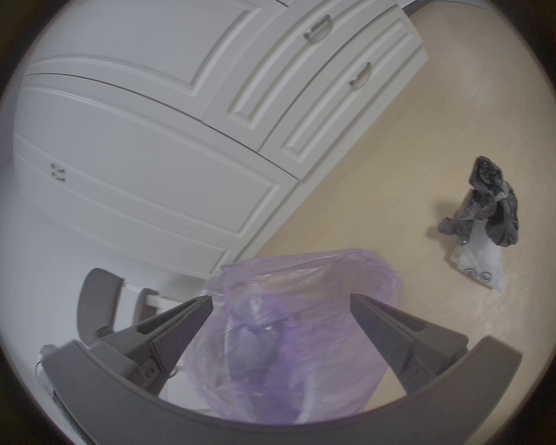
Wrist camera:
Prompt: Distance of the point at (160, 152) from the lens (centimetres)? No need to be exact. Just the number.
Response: 35

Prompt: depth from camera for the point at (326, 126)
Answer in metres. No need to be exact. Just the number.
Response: 0.40

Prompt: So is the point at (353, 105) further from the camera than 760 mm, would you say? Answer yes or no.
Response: No

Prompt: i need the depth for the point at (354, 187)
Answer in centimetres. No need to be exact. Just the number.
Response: 42

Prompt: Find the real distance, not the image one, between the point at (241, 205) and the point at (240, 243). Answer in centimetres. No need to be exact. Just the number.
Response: 22

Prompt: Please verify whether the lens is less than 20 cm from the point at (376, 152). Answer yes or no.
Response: No

